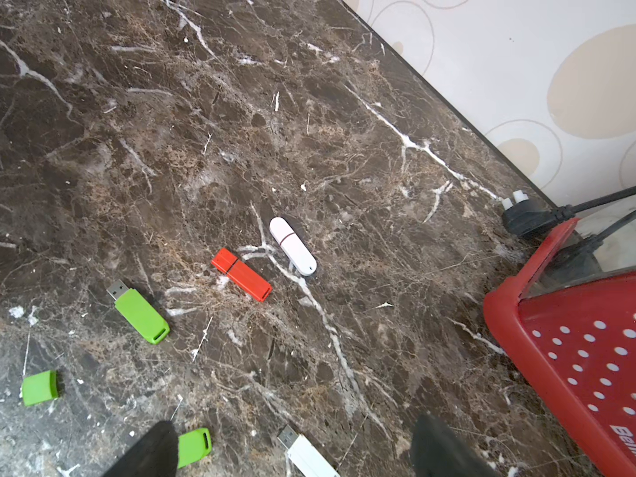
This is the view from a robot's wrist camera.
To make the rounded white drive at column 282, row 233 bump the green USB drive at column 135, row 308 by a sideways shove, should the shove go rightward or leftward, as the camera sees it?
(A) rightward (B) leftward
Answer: (B)
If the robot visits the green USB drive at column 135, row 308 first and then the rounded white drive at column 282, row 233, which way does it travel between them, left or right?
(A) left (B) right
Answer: (B)
